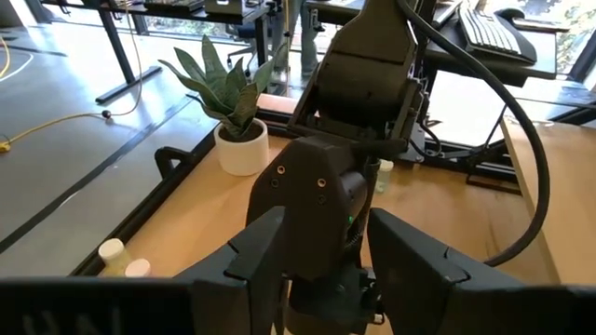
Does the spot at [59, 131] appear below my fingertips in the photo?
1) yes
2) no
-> 2
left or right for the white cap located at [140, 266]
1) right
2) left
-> 2
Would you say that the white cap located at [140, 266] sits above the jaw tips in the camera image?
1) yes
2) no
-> 2
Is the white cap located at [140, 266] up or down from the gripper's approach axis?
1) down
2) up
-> 1
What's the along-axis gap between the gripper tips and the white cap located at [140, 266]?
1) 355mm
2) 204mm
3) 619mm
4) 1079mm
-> 2
